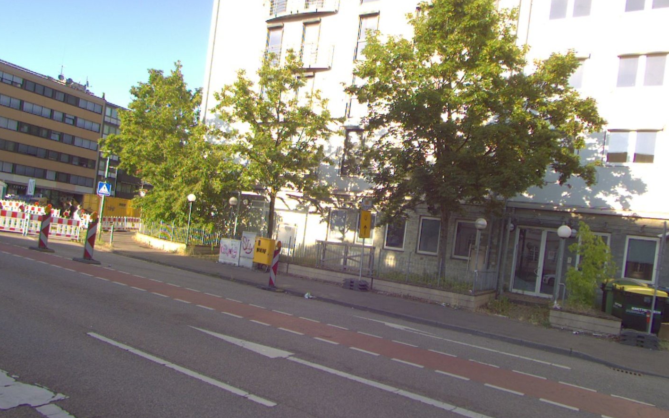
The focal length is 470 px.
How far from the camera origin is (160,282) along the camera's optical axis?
476 inches

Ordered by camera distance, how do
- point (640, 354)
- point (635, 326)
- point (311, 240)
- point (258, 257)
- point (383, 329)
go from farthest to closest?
point (311, 240), point (258, 257), point (635, 326), point (640, 354), point (383, 329)

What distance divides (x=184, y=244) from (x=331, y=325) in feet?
45.7

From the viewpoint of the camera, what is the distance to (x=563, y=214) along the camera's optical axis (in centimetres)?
1839

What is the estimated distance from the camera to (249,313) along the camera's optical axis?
9.10 m

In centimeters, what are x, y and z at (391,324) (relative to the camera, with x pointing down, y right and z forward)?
(258, 132, 1067)

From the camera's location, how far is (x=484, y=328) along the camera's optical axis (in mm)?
11365

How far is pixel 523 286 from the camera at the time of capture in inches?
744

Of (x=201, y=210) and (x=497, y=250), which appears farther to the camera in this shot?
(x=201, y=210)

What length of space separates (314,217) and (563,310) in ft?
44.7

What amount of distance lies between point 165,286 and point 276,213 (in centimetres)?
1390

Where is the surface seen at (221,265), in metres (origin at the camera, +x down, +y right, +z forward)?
(2.22, -4.59, 18.78)

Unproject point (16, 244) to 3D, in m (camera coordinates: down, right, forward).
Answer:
(1.29, -11.73, 17.04)

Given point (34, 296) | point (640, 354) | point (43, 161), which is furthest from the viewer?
point (43, 161)

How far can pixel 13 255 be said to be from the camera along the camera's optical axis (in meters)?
13.4

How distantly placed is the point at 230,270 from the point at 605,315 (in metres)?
12.4

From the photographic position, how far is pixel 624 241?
56.6ft

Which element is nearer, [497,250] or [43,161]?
[497,250]

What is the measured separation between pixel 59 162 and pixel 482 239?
69.1 m

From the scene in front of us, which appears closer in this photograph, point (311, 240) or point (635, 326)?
point (635, 326)

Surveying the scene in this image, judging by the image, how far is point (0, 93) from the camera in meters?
62.5

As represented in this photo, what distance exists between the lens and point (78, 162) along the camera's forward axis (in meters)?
72.1

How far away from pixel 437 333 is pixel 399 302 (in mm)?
3767
